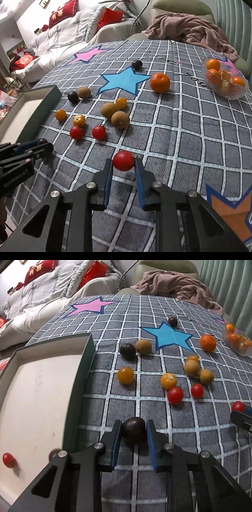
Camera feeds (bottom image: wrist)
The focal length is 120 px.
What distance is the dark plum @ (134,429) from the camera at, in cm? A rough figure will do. It's about 10 cm away.
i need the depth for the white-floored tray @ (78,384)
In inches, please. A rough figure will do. Depth: 5 in.
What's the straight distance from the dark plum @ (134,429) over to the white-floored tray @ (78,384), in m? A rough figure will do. Roughly 0.09 m in a straight line.
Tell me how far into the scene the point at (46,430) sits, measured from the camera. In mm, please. Roughly 124 mm.
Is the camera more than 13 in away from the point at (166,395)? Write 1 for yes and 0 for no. 0
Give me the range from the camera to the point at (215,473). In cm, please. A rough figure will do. I'd estimate 4 cm.
